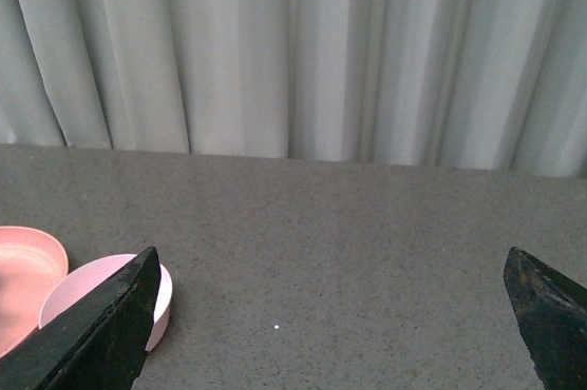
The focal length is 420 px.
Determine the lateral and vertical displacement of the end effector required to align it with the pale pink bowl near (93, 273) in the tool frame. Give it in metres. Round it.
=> left by 0.22 metres and down by 0.25 metres
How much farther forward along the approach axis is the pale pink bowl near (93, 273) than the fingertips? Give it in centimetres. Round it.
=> roughly 25 centimetres
